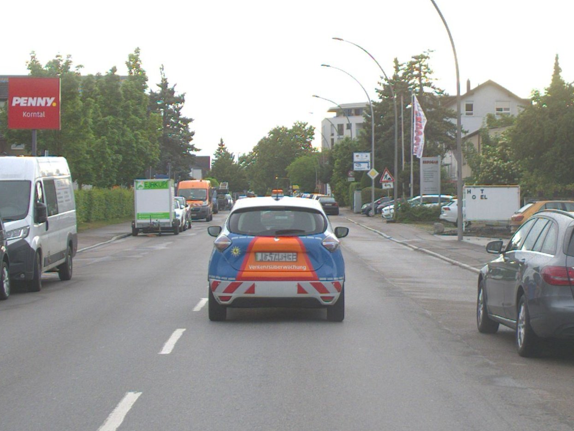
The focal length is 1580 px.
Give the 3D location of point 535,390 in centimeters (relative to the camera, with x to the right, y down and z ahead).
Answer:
(201, 141, 1275)

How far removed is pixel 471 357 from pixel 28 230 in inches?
544

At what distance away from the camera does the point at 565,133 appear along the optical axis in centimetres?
6616

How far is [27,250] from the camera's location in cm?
2730

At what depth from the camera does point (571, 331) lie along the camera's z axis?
14.7 m

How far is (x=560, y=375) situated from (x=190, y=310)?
8.21 meters

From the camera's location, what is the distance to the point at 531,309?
15746 millimetres

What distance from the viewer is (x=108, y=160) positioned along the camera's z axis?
2995 inches

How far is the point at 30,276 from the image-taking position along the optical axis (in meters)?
27.3

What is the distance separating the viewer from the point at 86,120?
6861 centimetres

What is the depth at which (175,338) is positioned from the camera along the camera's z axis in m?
18.3

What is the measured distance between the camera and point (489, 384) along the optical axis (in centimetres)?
1312

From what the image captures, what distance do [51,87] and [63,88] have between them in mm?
479

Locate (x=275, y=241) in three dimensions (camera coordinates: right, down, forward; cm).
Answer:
(-14, 31, 1876)

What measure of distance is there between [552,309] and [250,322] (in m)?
5.30

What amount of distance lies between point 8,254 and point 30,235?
2.87 metres

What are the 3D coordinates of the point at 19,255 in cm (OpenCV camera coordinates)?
(-436, 64, 2581)

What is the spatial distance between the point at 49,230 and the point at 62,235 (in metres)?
1.13
